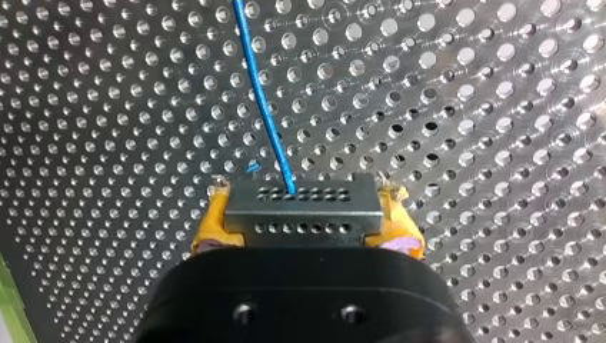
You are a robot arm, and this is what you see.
Prompt: i need the depth for pixel (193,85)
I need it in centimeters.
Response: 28.5

Prompt: i need the depth for pixel (405,45)
I need it in centimeters.
Response: 23.7

Prompt: i need the depth for pixel (495,246)
I need it in centimeters.
Response: 27.3

Prompt: i need the depth for pixel (512,39)
I need it in centimeters.
Response: 22.2

